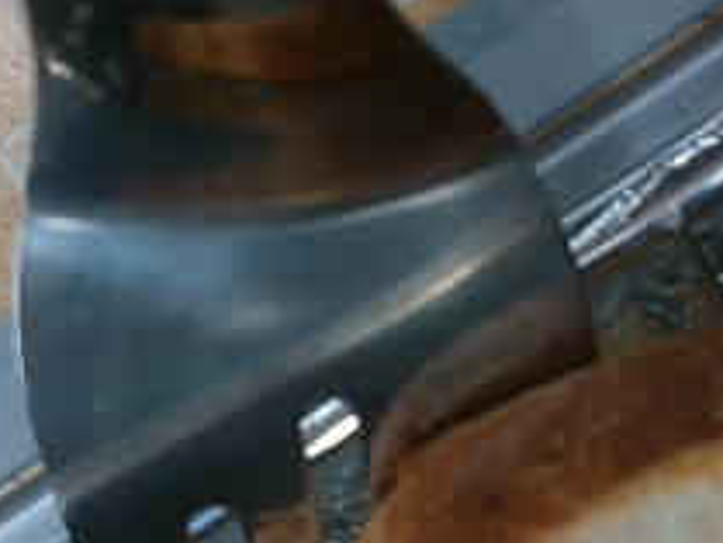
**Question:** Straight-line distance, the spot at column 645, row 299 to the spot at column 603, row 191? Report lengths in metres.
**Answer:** 0.027

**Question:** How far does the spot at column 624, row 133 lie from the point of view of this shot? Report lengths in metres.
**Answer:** 0.152

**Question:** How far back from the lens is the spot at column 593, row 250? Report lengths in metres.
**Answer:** 0.153

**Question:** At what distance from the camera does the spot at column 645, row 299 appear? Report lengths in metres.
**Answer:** 0.170

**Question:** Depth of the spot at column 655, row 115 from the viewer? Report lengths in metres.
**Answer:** 0.151

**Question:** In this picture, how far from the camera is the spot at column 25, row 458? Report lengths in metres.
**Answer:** 0.176

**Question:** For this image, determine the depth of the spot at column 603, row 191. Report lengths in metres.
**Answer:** 0.151

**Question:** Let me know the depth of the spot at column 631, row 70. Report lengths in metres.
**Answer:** 0.158

